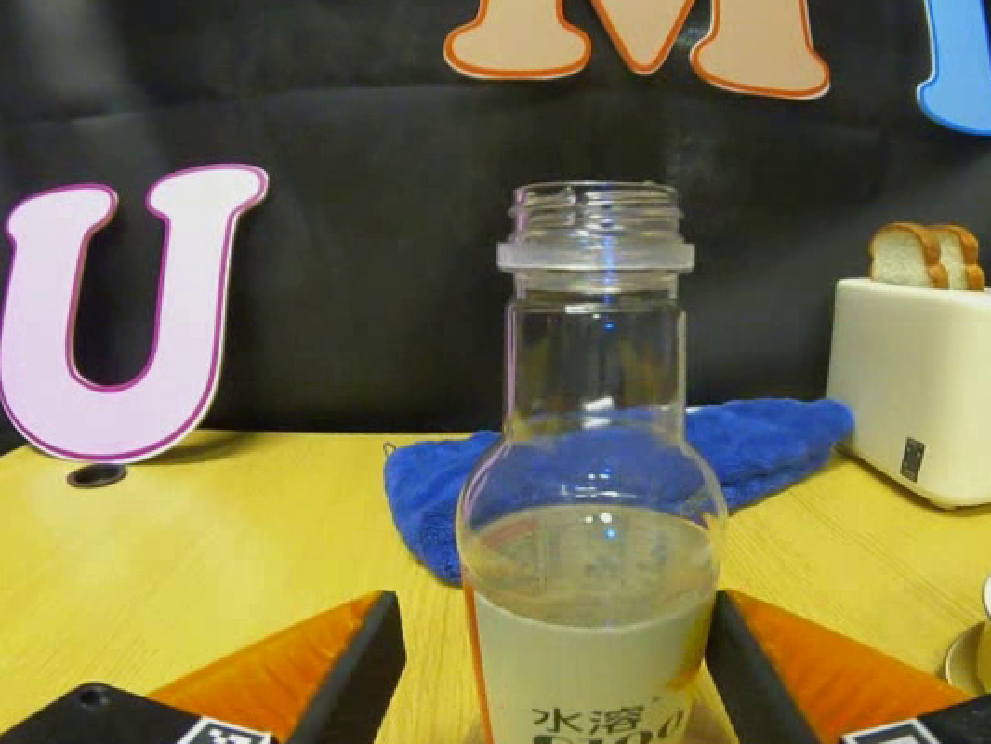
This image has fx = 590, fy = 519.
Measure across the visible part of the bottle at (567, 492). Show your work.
Physical size ≈ 5.3 cm
Edge pixels: (468, 480), (726, 513)
Size in pixels = √((726 - 468)² + (513 - 480)²) = 260 px
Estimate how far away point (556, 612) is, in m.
0.103
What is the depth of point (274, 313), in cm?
46.9
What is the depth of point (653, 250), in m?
0.106
